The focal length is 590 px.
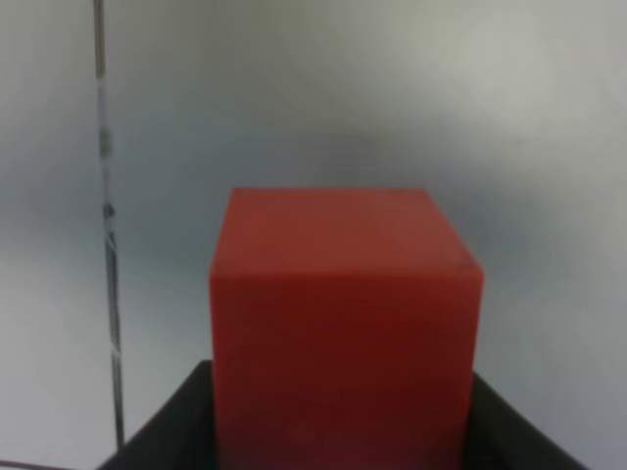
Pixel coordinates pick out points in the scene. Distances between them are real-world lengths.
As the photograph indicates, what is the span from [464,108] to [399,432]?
0.095 meters

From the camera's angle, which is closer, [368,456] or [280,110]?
[368,456]

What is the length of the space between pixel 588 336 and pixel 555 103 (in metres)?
0.071

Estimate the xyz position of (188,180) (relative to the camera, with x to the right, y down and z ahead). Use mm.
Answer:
(-36, -16, 165)

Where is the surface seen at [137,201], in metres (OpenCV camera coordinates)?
(-0.051, -0.011, 0.168)

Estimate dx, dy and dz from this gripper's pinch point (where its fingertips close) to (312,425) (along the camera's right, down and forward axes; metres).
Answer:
(-0.004, -0.002, -0.034)

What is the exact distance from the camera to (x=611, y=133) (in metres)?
0.158

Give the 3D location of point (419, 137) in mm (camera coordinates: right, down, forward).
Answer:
(27, -27, 160)

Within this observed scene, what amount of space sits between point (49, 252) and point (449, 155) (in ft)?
0.386

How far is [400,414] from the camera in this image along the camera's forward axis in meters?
0.091

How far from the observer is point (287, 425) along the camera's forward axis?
0.090 m

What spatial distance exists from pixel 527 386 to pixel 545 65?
9.7 cm

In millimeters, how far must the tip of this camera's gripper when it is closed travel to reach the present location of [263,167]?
66

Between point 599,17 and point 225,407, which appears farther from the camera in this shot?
point 599,17

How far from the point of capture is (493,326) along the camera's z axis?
0.590 ft

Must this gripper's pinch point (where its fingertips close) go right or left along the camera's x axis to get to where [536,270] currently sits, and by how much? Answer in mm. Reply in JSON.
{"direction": "right", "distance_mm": 60}

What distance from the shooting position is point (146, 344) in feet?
0.608

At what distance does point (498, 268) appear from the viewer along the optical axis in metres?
0.174

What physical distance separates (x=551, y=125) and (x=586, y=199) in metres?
0.024

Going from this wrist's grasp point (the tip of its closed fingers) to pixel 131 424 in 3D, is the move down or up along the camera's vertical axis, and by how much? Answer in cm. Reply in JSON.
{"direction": "down", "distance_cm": 3.1}

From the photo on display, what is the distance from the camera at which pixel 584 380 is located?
18.3 cm

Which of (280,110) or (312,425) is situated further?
(280,110)

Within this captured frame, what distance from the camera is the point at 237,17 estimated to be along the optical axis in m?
0.148

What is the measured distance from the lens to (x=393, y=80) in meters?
0.154

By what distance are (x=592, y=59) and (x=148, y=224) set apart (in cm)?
12.6
